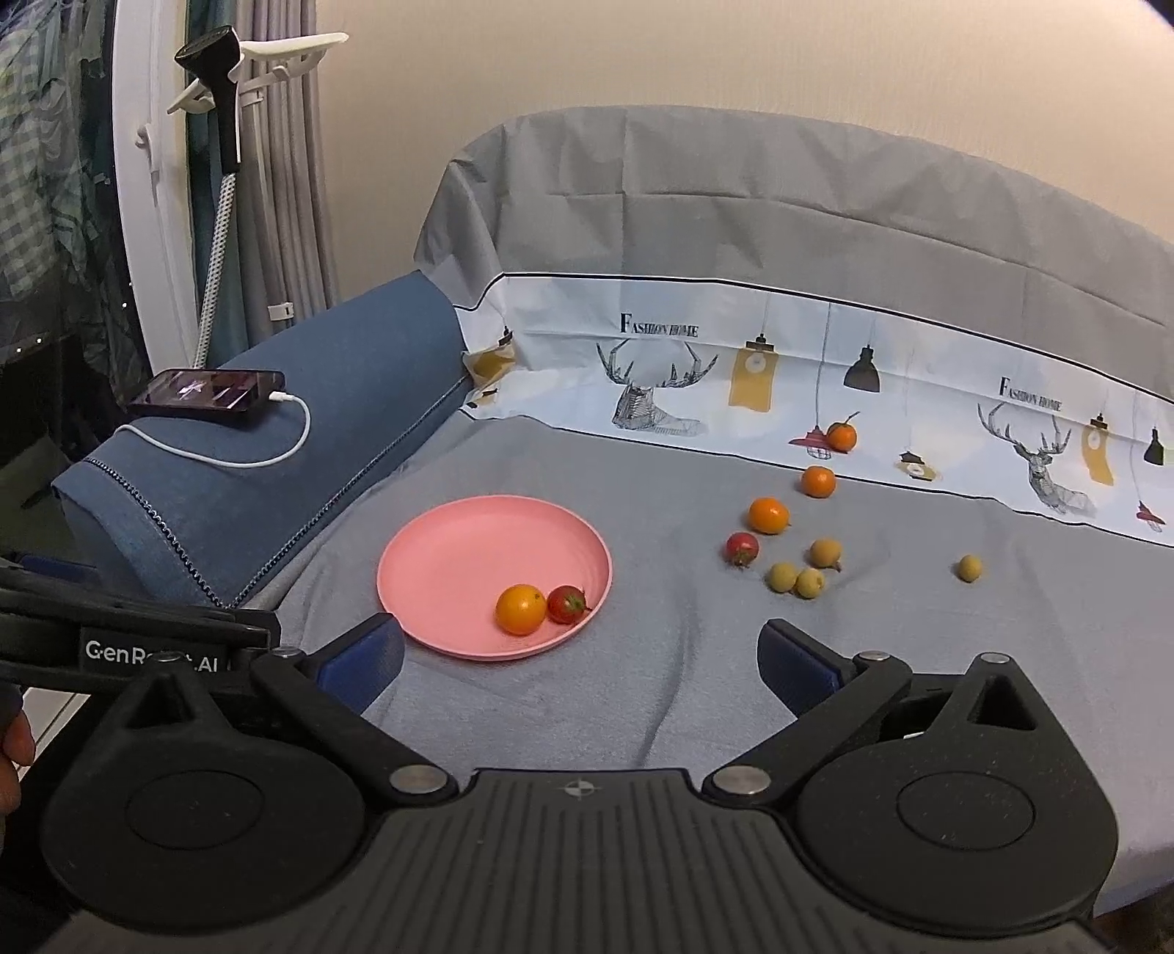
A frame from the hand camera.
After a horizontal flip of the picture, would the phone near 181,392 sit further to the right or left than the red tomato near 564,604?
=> right
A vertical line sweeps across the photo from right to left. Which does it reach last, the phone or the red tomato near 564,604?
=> the phone
